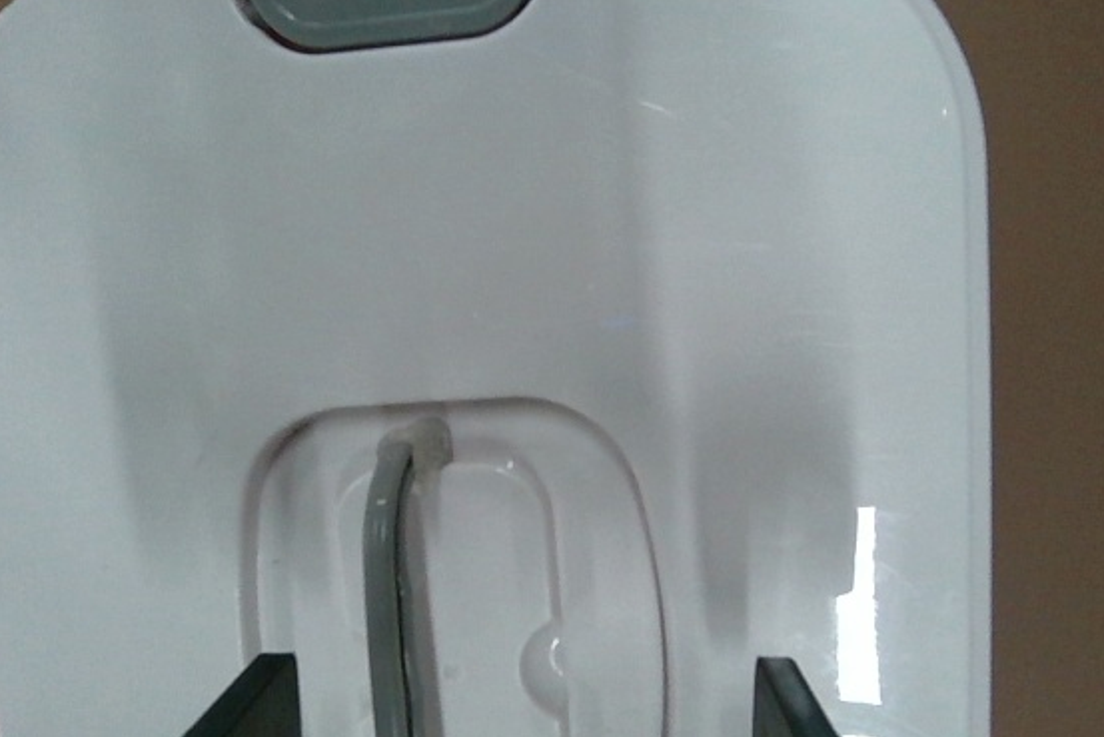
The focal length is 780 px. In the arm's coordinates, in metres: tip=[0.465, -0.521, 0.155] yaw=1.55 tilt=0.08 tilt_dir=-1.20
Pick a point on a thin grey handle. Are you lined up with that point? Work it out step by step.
Thin grey handle: at (416, 448)
Spot straight below the gripper: (535, 668)
Gap right in the image ≈ -0.025 m
Gap up in the image ≈ 0.052 m
Image right, in the arm's axes = (cos(yaw), sin(yaw)) = (cos(1.55), sin(1.55)) = (0.021, 1.000)
Image up, in the arm's axes = (-sin(yaw), cos(yaw)) = (-1.000, 0.021)
Move = gap right × image right + gap up × image up = -0.025 × (0.021, 1.000) + 0.052 × (-1.000, 0.021) = (-0.053, -0.024) m
Goal = tip + move = (0.465, -0.521) + (-0.053, -0.024) = (0.412, -0.545) m
Length of the move = √((-0.053)² + (-0.024)²) = 0.058 m
Lined up (within 0.02 m)? 0.058 ≥ 0.02, so no
